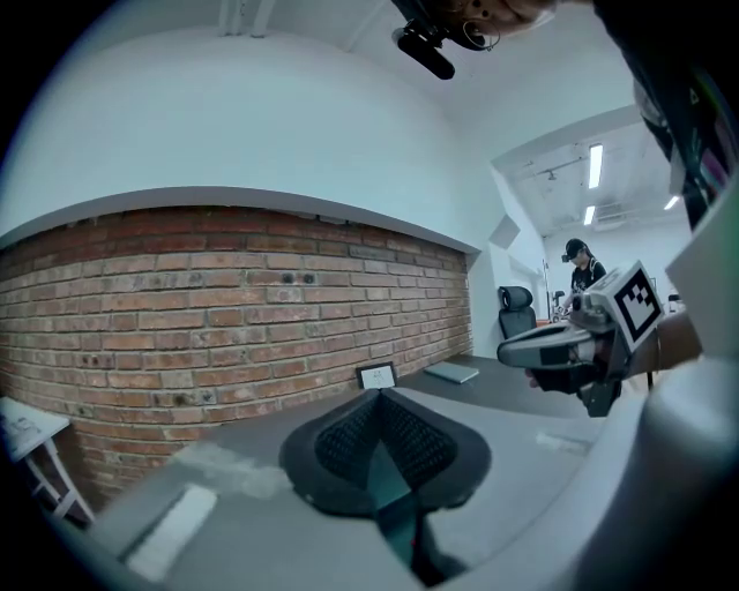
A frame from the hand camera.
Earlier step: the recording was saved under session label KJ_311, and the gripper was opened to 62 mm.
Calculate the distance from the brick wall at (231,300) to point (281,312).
~0.153 metres
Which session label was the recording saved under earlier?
KJ_311
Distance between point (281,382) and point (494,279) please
~1.208 metres
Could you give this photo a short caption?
Gripper's view of a desk and bricks
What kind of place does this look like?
An indoor office or workshop
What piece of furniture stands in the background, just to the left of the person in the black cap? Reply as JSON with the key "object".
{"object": "black office chair"}
